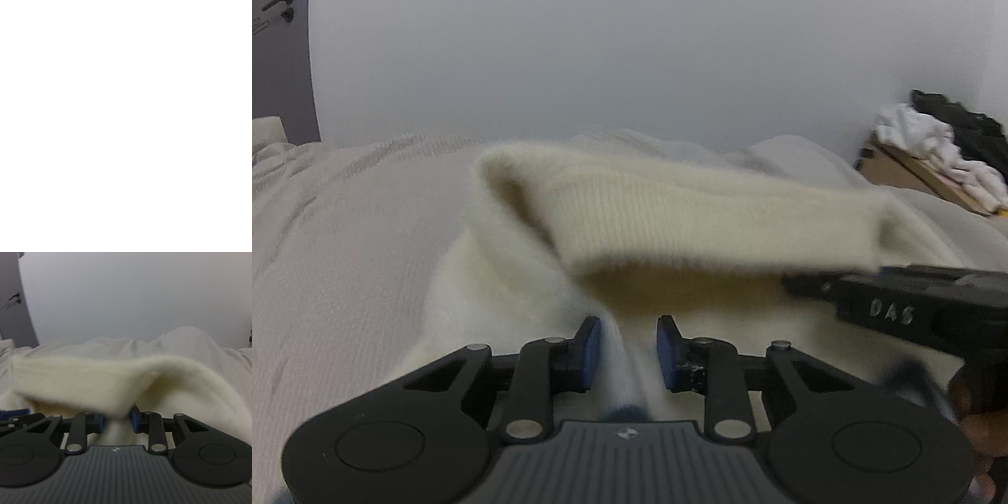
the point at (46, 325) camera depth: 1.092 m
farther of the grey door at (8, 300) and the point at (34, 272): the grey door at (8, 300)
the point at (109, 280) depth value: 0.726 m
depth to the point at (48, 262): 0.727 m
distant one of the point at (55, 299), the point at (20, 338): the point at (20, 338)
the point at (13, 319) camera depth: 1.196 m
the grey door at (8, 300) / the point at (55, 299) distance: 0.844 m
